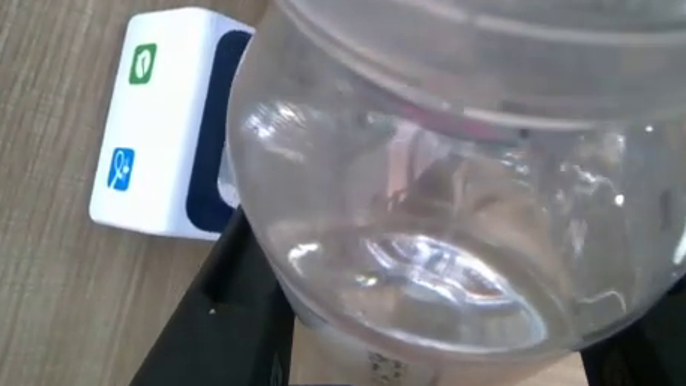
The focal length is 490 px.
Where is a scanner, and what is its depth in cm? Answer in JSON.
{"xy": [168, 132], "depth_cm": 19.9}
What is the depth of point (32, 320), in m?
0.21
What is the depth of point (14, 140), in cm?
19.9
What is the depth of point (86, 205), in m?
0.22
